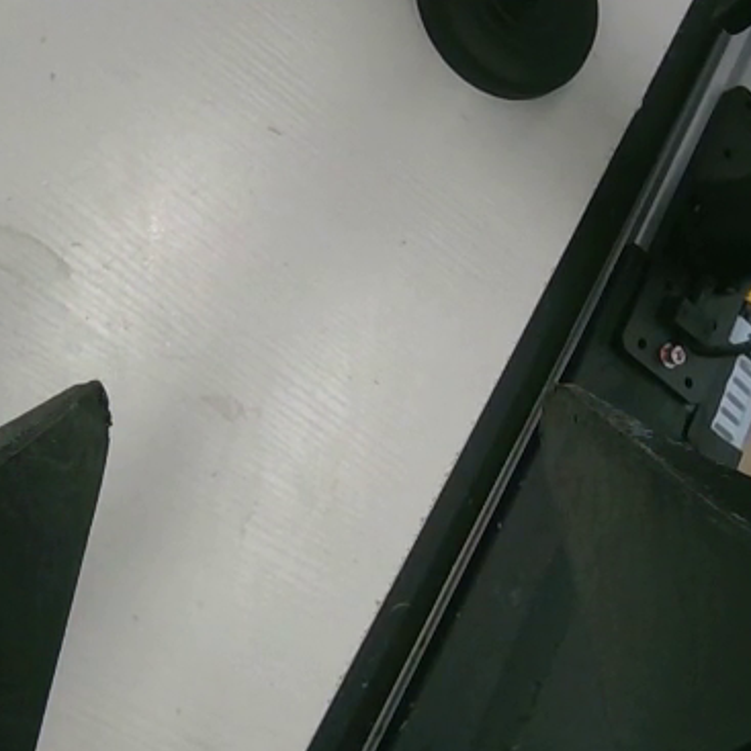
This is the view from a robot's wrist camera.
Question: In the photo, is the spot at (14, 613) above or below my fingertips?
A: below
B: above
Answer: A

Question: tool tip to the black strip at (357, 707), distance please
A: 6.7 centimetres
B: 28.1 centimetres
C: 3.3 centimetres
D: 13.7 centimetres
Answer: B

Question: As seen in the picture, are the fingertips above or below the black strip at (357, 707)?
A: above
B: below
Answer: A

